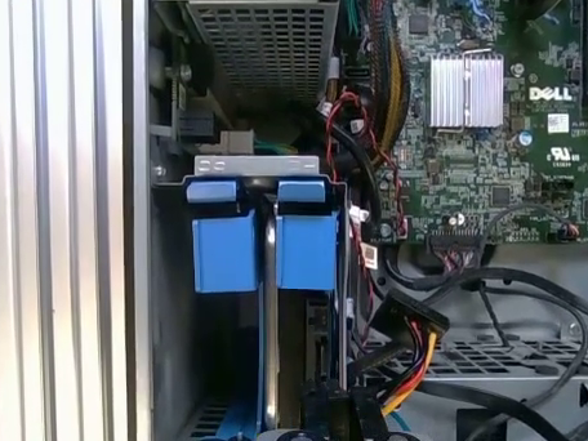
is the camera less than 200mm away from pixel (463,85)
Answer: no
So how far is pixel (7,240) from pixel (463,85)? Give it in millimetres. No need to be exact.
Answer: 308mm
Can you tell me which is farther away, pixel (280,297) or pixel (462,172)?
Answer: pixel (462,172)
